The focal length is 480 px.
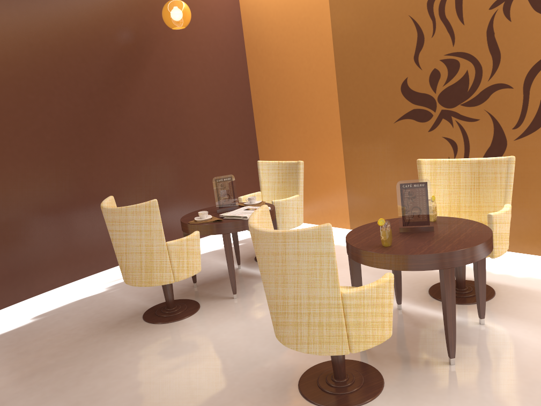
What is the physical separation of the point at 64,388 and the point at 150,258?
102 cm

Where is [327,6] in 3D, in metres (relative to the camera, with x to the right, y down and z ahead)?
(0.60, -2.09, 5.06)

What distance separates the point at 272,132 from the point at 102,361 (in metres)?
3.71

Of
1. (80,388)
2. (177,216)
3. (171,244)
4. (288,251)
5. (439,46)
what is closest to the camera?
(288,251)

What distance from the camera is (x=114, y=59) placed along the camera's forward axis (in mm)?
5057

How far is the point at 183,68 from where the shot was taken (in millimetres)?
5647

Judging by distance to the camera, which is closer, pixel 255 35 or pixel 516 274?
pixel 516 274

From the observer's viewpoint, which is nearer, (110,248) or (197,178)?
(110,248)

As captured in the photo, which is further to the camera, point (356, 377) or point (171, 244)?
point (171, 244)

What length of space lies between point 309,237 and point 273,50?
4.23 m

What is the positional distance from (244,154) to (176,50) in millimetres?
1569

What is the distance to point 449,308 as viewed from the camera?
2.62m

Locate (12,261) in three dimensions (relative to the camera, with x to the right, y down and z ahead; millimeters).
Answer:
(-2356, 533, 4338)

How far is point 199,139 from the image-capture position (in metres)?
5.85

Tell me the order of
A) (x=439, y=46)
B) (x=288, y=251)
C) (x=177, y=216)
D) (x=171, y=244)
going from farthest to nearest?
(x=177, y=216) → (x=439, y=46) → (x=171, y=244) → (x=288, y=251)

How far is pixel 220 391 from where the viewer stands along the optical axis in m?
2.73

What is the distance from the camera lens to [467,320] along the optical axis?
3.20m

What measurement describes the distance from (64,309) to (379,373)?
9.85 feet

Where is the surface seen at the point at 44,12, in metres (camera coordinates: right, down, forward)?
(-2.14, -1.81, 4.52)

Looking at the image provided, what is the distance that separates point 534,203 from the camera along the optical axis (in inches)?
153

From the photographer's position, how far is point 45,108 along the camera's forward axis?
455 cm

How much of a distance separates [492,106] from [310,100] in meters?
2.14

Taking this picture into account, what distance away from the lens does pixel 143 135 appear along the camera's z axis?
534 cm
